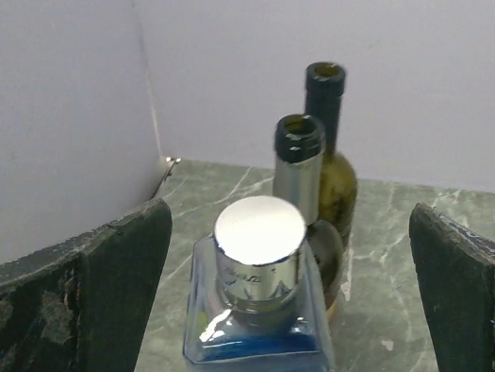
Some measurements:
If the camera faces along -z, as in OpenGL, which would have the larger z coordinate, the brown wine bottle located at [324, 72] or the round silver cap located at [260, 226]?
The round silver cap.
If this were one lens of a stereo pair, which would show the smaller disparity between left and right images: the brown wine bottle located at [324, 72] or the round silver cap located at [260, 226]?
The brown wine bottle.
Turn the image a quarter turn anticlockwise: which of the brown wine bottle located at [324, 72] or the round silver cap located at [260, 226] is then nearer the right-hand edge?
The round silver cap.
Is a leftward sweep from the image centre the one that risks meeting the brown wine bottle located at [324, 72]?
No.
